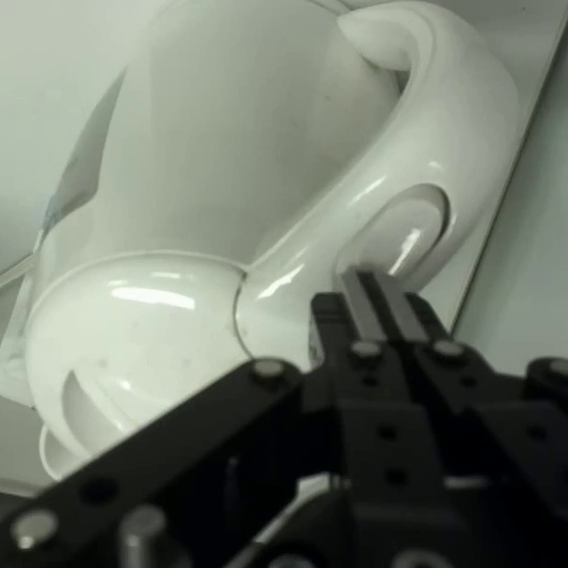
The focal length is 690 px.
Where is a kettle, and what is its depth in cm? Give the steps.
Pixel: (267, 173)
Endpoints: (24, 348), (462, 20)
Span in the image = √((462 - 24)² + (348 - 20)²) = 547 px
Real span ≈ 16.0 cm
Distance from the camera = focal length · real span / span in the image = 690 · 16.0 / 547 = 20.2 cm
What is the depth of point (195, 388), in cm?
19.2
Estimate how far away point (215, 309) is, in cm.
18.1
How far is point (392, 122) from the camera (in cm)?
16.5
